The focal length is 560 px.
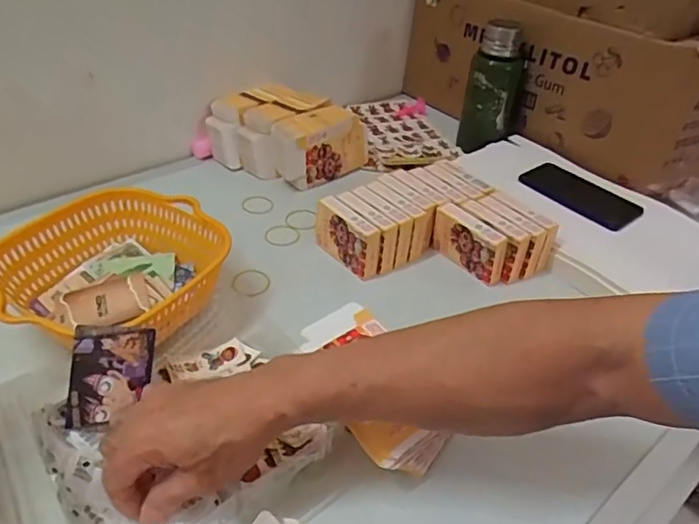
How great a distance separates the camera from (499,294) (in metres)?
0.688

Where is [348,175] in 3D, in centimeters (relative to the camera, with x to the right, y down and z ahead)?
(-0.1, -14.0, 90.0)

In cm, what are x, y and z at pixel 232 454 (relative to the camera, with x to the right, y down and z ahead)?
(-7.8, 12.9, 37.4)

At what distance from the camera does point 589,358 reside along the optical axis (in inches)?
13.37

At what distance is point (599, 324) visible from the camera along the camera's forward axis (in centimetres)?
34.9

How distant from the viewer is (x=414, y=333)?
385 millimetres

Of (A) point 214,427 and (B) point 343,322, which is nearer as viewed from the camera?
(A) point 214,427

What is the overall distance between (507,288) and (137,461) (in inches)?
18.41

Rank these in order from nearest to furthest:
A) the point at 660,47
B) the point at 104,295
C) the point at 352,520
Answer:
the point at 352,520 → the point at 104,295 → the point at 660,47

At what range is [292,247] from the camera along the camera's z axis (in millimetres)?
720

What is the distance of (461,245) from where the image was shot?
0.686 m

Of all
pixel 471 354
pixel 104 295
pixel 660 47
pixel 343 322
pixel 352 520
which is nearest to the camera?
pixel 471 354

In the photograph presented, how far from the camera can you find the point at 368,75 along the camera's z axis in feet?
4.039

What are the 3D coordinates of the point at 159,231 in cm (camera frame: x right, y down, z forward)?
(-22.0, -3.6, 64.8)

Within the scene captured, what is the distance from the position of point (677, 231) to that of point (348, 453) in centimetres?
57.1

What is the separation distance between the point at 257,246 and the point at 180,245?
0.110m

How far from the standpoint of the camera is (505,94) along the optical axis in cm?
94.1

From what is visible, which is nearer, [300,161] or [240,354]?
[240,354]

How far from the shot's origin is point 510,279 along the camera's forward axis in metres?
0.680

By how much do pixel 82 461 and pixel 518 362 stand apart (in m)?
0.336

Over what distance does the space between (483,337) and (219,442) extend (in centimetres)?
18.6

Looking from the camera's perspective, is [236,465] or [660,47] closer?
[236,465]

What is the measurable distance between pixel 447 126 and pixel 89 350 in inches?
34.48
